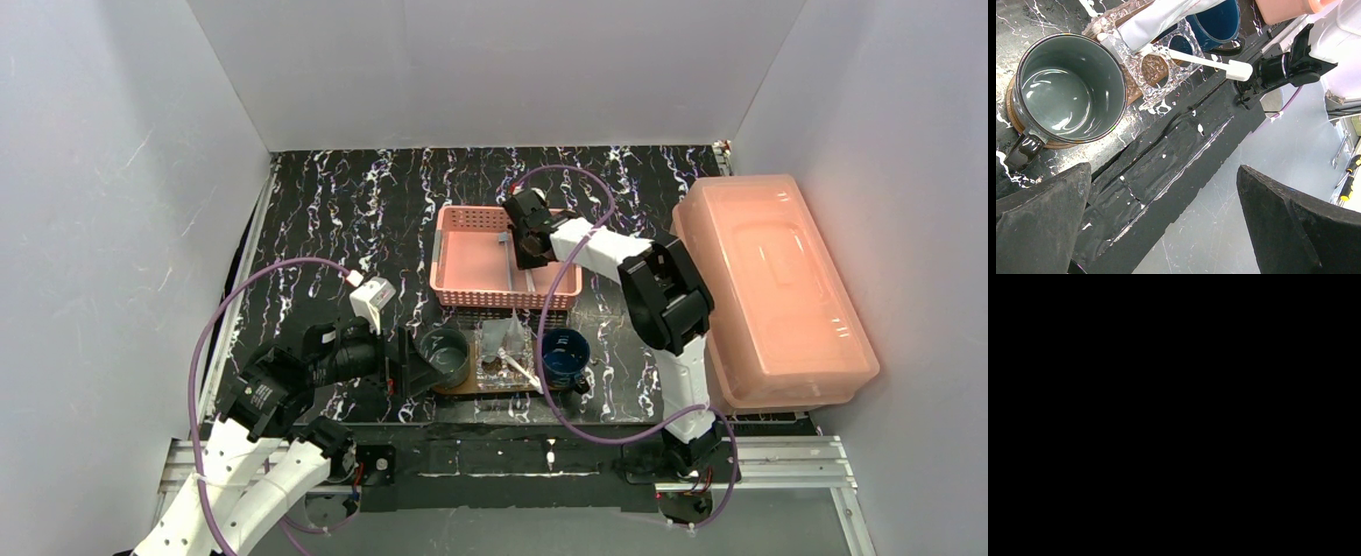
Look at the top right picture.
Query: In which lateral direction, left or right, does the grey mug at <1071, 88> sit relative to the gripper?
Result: left
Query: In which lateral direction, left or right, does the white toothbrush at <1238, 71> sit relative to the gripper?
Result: right
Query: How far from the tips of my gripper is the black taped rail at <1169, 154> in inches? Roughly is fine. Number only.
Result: 10
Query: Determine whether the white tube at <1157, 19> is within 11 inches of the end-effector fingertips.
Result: Yes
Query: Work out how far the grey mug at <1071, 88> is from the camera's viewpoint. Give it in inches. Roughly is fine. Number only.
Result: 11
